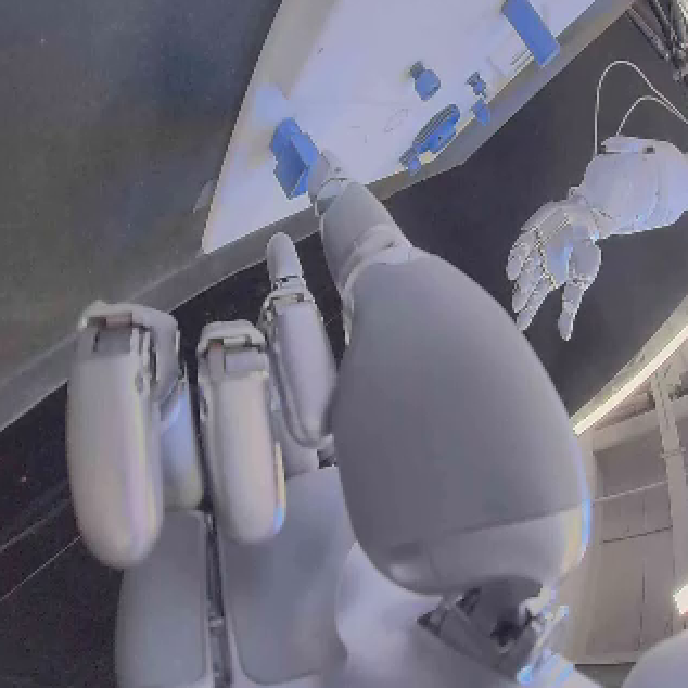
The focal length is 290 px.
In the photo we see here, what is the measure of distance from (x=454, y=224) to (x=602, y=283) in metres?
0.66

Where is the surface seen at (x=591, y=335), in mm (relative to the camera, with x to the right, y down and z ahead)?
(1054, 8, 978)

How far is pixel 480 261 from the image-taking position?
99.7 centimetres

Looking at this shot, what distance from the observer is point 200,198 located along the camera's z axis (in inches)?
5.33

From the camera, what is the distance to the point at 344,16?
0.218ft

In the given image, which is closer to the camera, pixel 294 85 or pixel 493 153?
pixel 294 85

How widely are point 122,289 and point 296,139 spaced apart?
0.12m

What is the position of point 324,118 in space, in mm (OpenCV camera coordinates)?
(-12, -96, 137)

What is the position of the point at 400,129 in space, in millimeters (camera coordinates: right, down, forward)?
(47, -148, 220)

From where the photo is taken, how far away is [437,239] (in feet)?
3.37

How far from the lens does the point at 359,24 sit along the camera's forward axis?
7.3 cm

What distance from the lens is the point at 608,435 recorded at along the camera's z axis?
201.7 centimetres

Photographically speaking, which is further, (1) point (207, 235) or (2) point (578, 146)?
(2) point (578, 146)

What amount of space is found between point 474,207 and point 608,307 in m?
0.70

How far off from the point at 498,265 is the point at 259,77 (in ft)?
3.54

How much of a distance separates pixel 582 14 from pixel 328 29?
42.5cm

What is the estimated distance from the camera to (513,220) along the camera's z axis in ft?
2.85

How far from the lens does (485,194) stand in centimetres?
87.1

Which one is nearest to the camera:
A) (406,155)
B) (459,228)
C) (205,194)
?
(205,194)

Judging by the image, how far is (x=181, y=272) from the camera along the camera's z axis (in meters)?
0.19

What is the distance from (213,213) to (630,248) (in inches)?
53.23

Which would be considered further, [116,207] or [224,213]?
[224,213]

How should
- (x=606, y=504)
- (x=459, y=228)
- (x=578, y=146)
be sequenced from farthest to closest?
(x=606, y=504), (x=459, y=228), (x=578, y=146)
